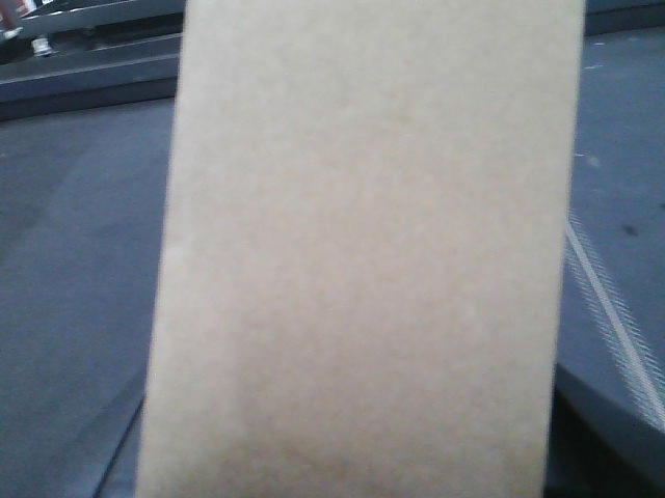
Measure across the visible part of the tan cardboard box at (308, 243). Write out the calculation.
Actual size ≈ 5.7 cm
Edge pixels: (163, 231), (561, 266)
Size in pixels = √((561 − 163)² + (266 − 231)²) = 400 px
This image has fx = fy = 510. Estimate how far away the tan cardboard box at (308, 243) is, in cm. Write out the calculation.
Distance from the camera = focal length × actual size / size in pixels = 510 × 5.7 / 400 = 7.3 cm
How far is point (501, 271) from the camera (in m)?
0.072
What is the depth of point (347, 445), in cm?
7.2
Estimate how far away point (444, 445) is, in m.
0.071
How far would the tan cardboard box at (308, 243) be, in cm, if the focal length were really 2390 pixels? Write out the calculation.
Distance from the camera = focal length × actual size / size in pixels = 2390 × 5.7 / 400 = 34.1 cm
